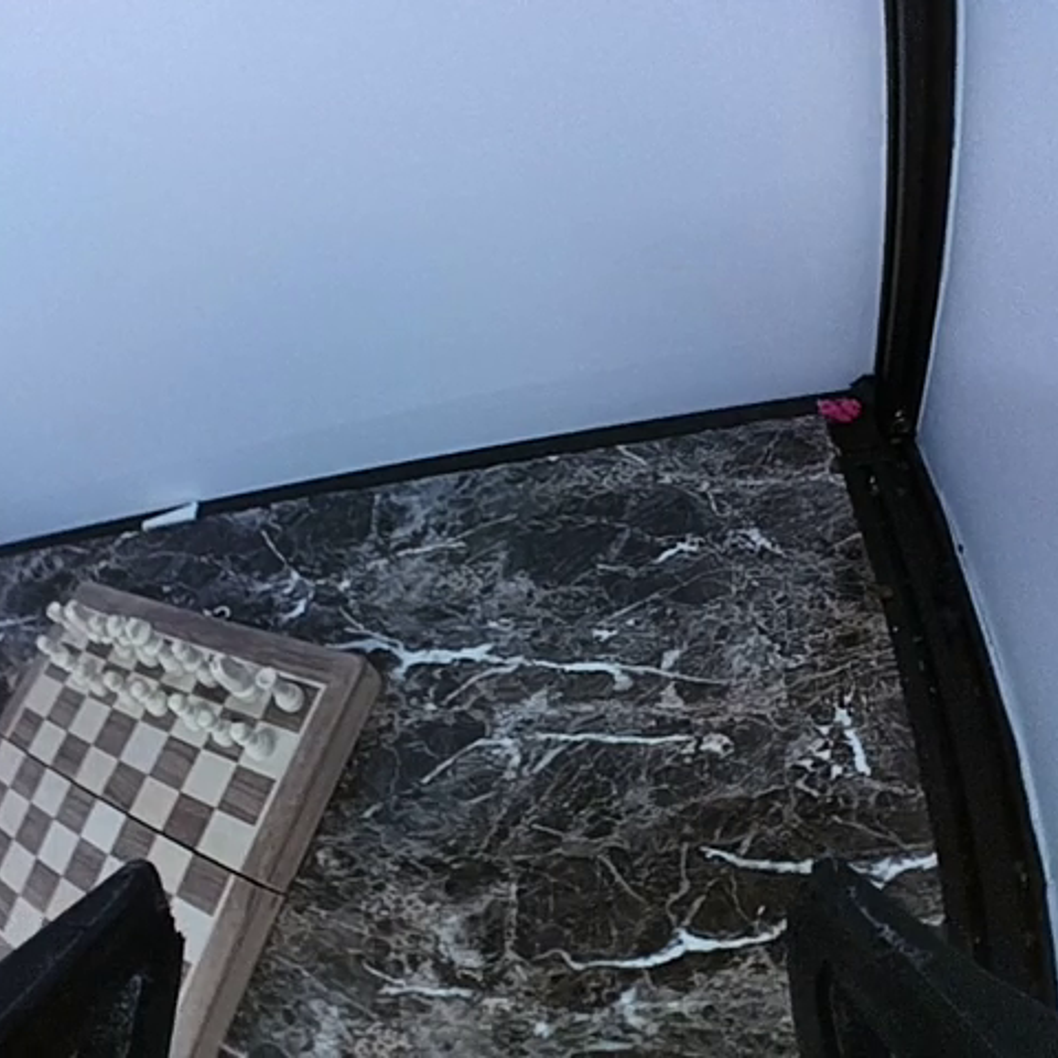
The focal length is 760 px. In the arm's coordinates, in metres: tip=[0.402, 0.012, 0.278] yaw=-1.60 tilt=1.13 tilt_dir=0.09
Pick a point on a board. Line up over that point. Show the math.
Board: at (150, 772)
Where the gripper would land: (636, 997)
Offset right in the picture ≈ -0.282 m
Offset up in the picture ≈ 0.128 m
Picture right, in the arm's axes = (cos(yaw), sin(yaw)) = (cos(-1.60), sin(-1.60)) = (-0.029, -1.000)
Picture up, in the arm's axes = (-sin(yaw), cos(yaw)) = (1.000, -0.029)
Move = offset right × picture right + offset up × picture up = -0.282 × (-0.029, -1.000) + 0.128 × (1.000, -0.029) = (0.136, 0.278) m
New position = tip + move = (0.402, 0.012) + (0.136, 0.278) = (0.538, 0.290) m
Length of the move = √(0.136² + 0.278²) = 0.309 m
Lined up to begin with (within 0.02 m)? 0.309 ≥ 0.02, so no
